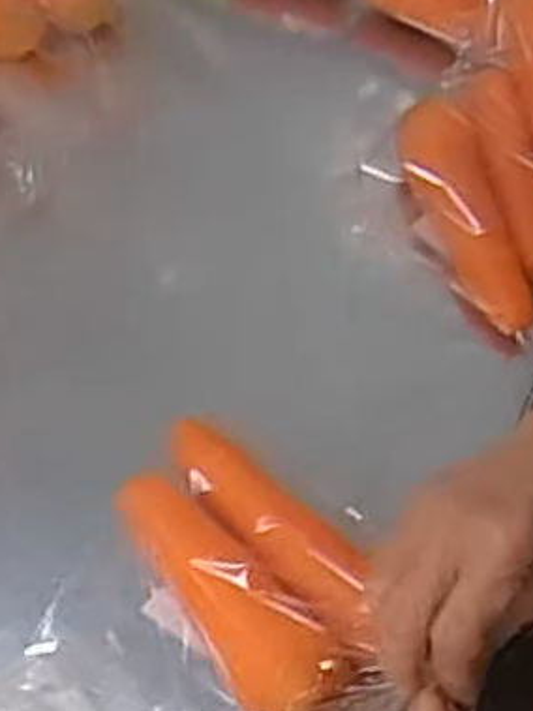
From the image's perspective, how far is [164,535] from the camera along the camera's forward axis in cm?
57.7

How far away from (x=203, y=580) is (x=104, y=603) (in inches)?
3.30

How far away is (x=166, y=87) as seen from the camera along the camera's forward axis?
88.6 cm

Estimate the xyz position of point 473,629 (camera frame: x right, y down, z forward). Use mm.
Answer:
(83, 109, 434)

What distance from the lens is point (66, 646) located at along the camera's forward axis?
23.66 inches

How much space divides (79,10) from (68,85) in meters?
0.07

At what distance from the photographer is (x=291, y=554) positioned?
0.54 metres

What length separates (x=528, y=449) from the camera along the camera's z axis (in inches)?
18.65

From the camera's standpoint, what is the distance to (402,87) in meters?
0.88

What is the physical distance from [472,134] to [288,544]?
295 mm

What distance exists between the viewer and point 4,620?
61.6cm

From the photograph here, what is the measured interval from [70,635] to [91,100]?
42.0cm

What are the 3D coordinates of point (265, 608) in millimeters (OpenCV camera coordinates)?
(0, 123, 535)

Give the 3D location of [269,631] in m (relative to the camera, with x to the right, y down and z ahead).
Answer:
(0.002, 0.133, 0.532)

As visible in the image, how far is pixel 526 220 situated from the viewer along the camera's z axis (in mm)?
674

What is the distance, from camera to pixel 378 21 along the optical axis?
0.85m
